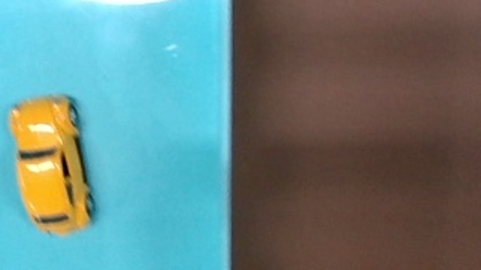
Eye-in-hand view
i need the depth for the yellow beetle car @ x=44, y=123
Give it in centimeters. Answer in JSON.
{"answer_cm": 42.1}
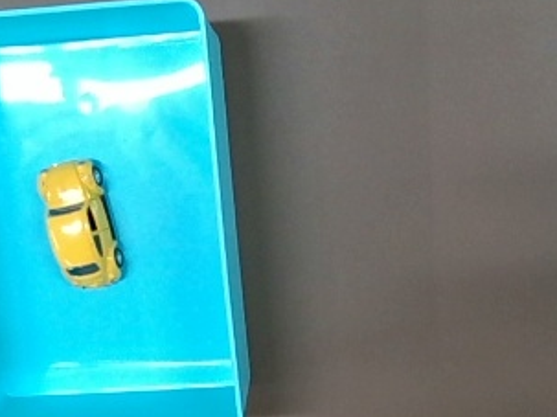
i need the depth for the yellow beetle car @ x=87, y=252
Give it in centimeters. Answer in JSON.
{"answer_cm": 57.1}
